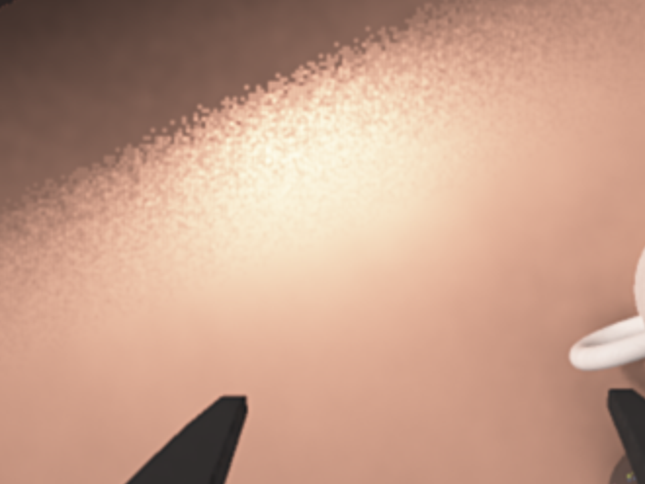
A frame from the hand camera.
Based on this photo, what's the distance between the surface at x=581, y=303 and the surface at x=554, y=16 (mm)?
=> 153
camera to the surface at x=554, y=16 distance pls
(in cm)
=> 33.4
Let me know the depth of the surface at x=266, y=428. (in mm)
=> 400
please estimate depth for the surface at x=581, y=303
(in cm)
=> 33.3
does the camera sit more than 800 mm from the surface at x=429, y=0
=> no
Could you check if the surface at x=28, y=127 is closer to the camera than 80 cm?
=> yes
